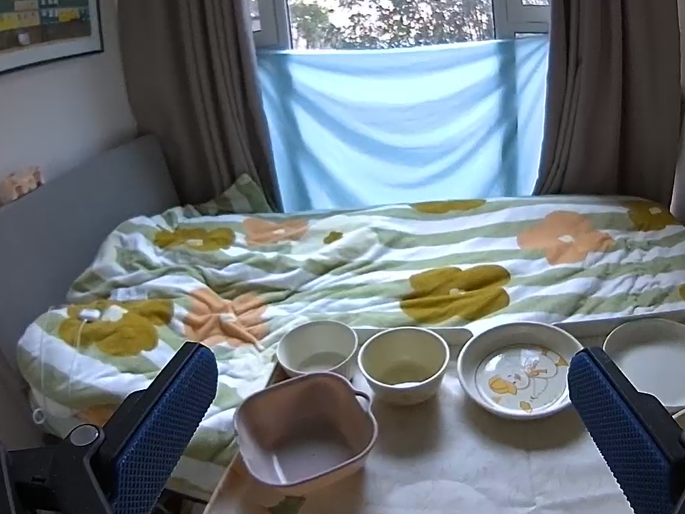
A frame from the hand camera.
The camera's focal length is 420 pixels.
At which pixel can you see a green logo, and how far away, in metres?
not visible
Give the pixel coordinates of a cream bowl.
(403, 363)
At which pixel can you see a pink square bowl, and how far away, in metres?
(305, 439), 0.49 m
